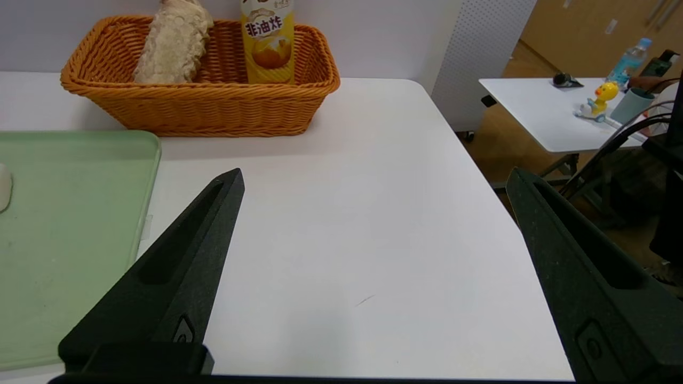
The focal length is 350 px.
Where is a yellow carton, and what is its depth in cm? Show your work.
Pixel: (278, 72)
Endpoints: (243, 42), (293, 41)
Size in pixels = sqrt((293 - 243)**2 + (42 - 41)**2) = 50 px
Real size ~ 6.0 cm
Distance = focal length * real size / size in pixels = 350 * 6.0 / 50 = 42.0 cm
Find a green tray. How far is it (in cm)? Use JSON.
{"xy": [84, 172], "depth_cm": 37.3}
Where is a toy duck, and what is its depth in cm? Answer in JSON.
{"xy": [591, 110], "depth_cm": 112.3}
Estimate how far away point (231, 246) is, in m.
0.34
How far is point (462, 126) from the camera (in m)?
1.78
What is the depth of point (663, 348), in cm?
6.4
